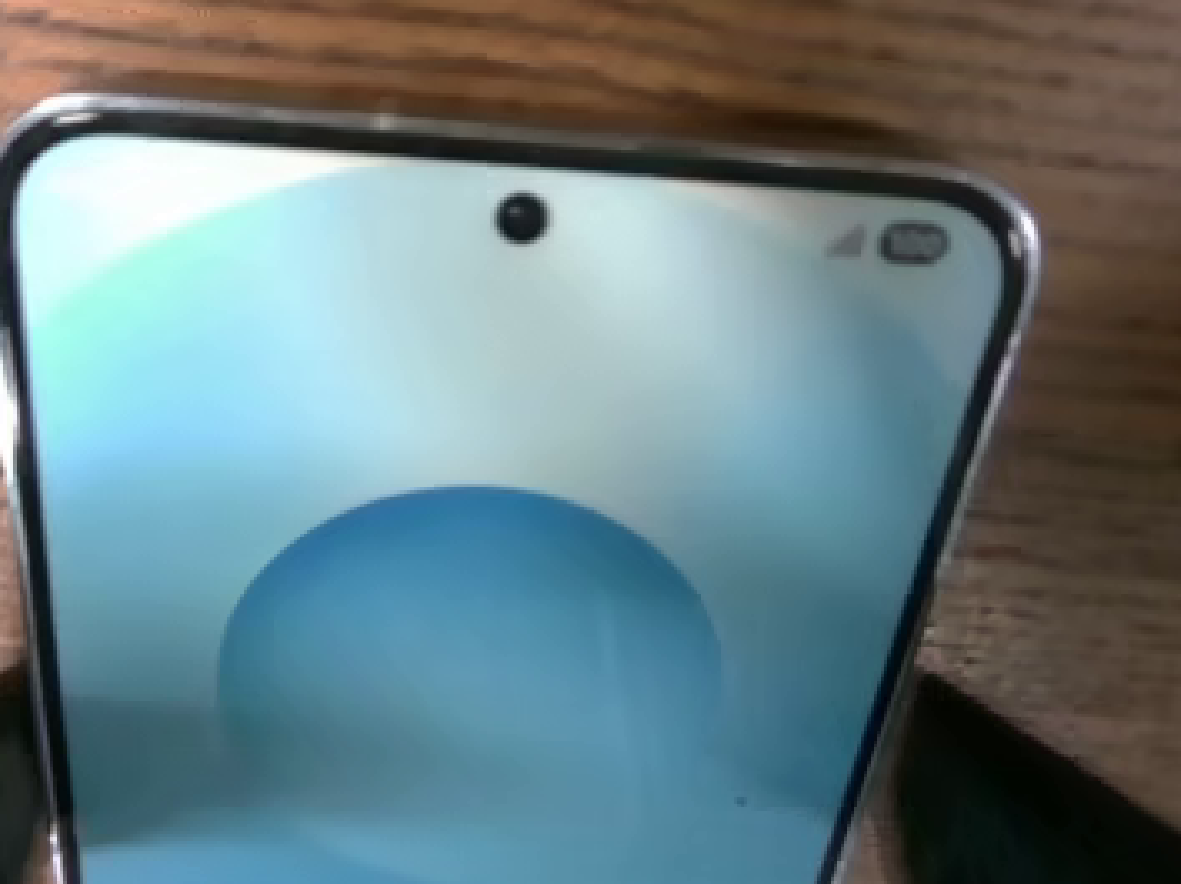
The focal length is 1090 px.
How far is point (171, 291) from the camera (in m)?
0.07
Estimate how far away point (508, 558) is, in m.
0.08
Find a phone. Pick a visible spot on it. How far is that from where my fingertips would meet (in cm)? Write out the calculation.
Where the fingertips would meet: at (478, 728), depth ≈ 9.5 cm
Phone: at (498, 405), depth ≈ 7.9 cm
Forward = object depth - fingertip depth = 7.9 - 9.5 = -1.6 cm
Right of the fingertips ≈ 0.2 cm
Down from the fingertips ≈ -2.9 cm
Total distance = √(forward² + right² + down²) = √((-1.6)² + 0.2² + (-2.9)²) = 3.3 cm
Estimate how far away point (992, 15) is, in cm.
7.6
